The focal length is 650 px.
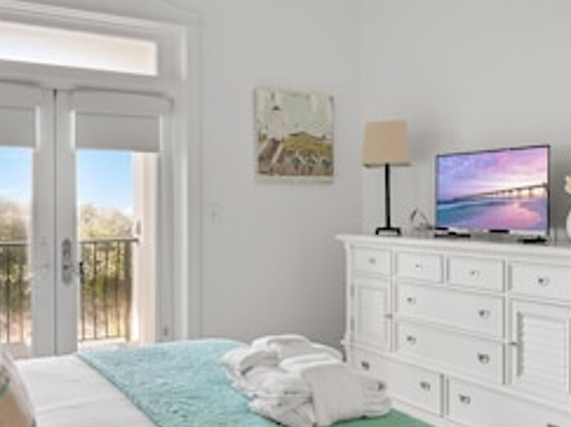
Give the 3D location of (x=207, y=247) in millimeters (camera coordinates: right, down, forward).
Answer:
(-469, 198, 3905)

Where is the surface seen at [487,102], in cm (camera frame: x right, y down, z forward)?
(110, -62, 360)

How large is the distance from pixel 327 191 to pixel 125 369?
2563 mm

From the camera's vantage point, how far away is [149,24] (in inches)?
147

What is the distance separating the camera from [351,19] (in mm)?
4493

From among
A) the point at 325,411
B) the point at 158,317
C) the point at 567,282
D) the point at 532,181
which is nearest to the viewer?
the point at 325,411

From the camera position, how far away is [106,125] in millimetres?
3639

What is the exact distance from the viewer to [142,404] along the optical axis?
1711mm

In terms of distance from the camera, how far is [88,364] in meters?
2.14

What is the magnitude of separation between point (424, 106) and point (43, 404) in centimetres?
295

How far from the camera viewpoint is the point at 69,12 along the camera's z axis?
3446 millimetres

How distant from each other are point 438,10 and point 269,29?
1.05m

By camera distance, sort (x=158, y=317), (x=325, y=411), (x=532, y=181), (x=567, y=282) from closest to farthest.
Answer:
(x=325, y=411) → (x=567, y=282) → (x=532, y=181) → (x=158, y=317)

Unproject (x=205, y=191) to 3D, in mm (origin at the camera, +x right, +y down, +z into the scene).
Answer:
(-484, -139, 3902)

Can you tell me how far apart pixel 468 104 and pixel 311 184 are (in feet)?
3.75

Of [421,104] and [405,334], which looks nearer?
[405,334]

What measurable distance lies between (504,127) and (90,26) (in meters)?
2.33

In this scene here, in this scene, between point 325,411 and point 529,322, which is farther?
point 529,322

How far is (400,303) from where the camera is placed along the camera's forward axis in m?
3.43

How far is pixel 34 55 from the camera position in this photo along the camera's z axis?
348 centimetres

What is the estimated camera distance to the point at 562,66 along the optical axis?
3.21 m

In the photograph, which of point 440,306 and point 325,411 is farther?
point 440,306

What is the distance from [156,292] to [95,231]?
1.66ft
